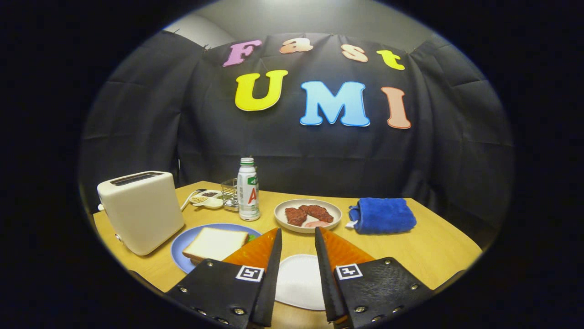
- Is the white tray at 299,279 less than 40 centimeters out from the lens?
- yes
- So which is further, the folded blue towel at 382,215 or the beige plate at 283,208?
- the beige plate
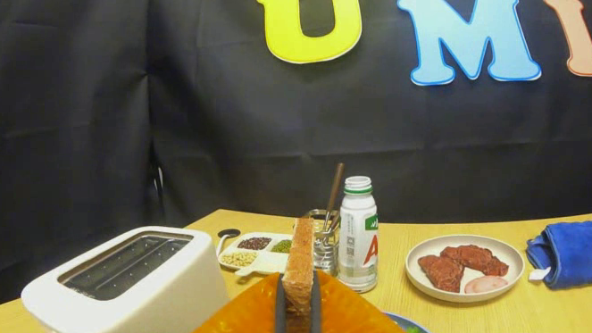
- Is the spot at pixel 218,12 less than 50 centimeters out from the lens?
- no
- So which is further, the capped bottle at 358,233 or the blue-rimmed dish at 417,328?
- the capped bottle
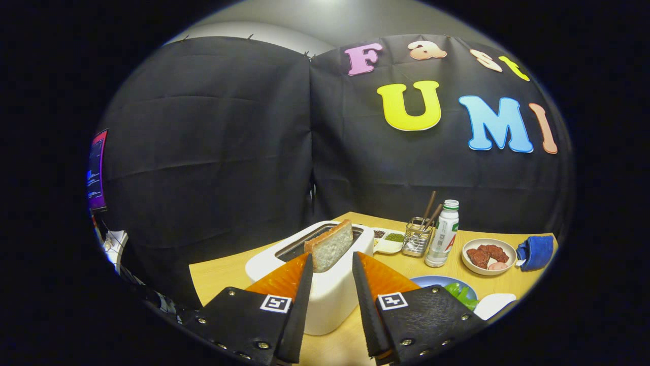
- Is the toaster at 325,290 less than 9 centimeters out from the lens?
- no
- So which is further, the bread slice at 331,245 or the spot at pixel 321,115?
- the spot at pixel 321,115
